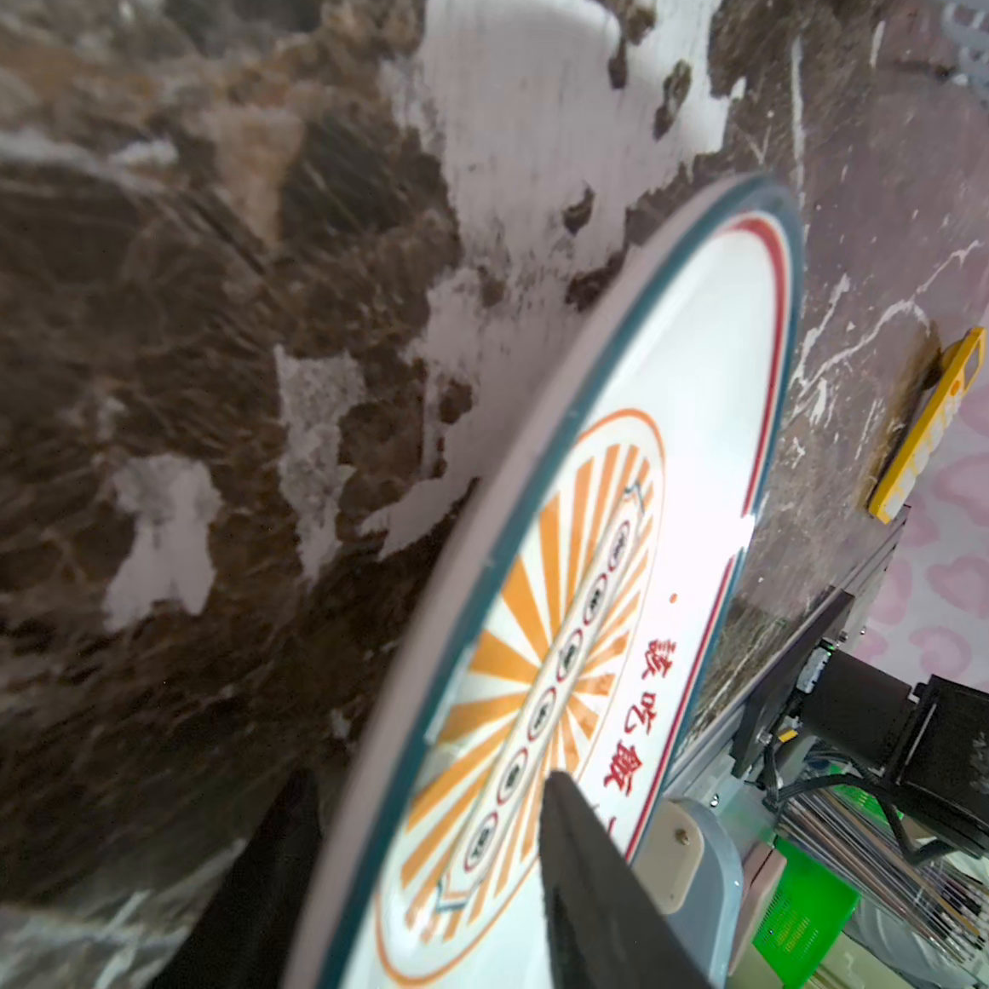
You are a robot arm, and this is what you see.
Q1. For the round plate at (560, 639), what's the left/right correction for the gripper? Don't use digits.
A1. three centimetres right

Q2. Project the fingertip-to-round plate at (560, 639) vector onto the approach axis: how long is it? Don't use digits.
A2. three centimetres

